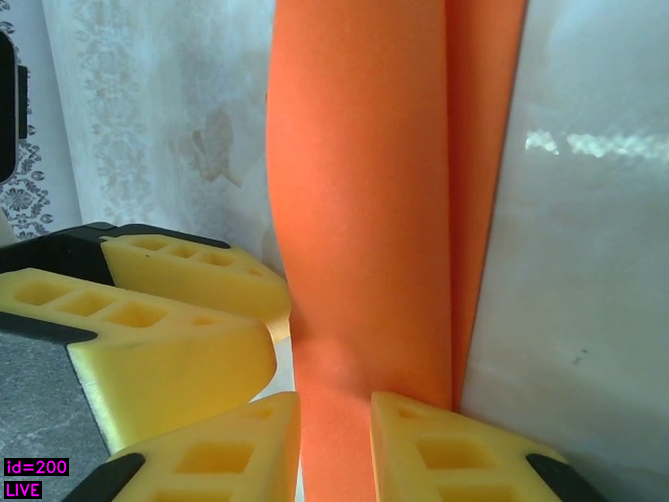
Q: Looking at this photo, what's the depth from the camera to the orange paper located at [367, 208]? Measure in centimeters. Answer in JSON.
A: {"value_cm": 7.9}
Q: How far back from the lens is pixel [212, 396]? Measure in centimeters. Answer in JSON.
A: {"value_cm": 9.1}
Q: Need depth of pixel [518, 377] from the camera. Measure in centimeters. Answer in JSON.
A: {"value_cm": 6.8}
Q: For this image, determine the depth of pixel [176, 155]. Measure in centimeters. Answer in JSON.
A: {"value_cm": 19.2}
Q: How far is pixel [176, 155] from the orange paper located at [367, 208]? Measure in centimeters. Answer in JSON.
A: {"value_cm": 14.4}
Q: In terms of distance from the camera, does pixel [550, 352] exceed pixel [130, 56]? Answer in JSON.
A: {"value": false}
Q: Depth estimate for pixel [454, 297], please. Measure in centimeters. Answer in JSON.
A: {"value_cm": 7.5}
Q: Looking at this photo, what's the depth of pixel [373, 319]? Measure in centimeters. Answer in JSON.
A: {"value_cm": 8.5}
